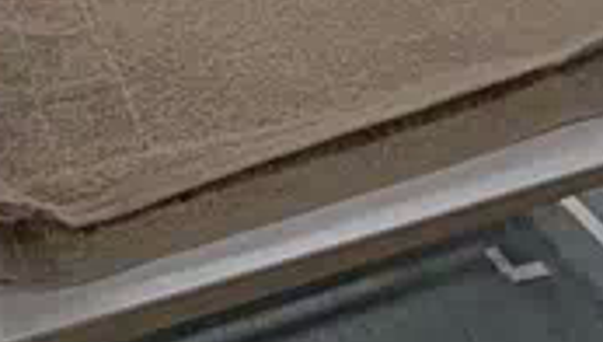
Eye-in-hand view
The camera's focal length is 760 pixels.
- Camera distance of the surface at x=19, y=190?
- About 0.220 m.
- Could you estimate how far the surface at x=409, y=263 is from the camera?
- About 1.314 m.
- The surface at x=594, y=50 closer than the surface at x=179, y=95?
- No.
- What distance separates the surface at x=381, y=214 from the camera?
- About 0.261 m.
